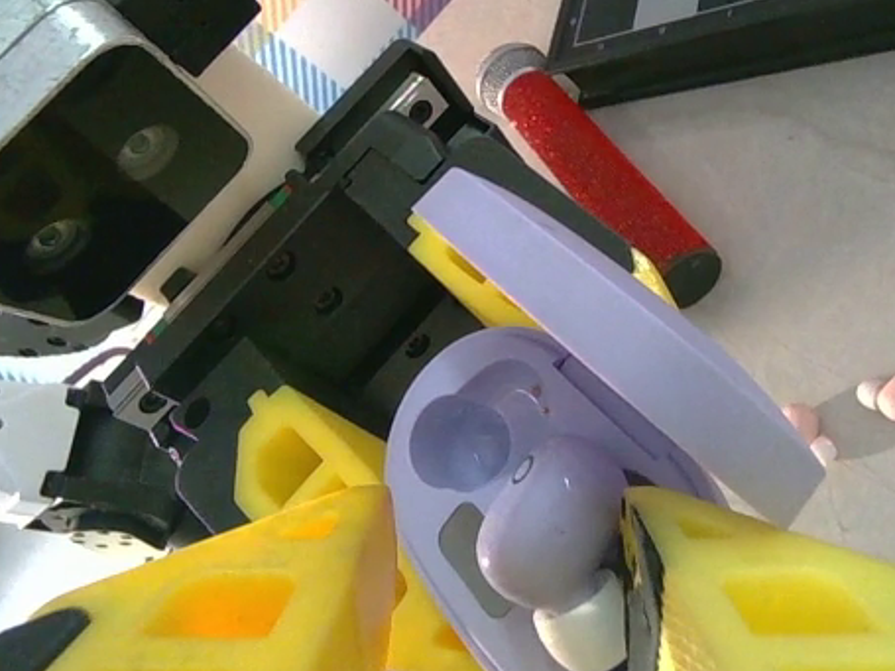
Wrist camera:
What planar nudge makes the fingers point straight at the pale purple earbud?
5 millimeters right and 1 millimeter down, then it's aligned.
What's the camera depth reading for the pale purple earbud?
Approximately 93 millimeters.
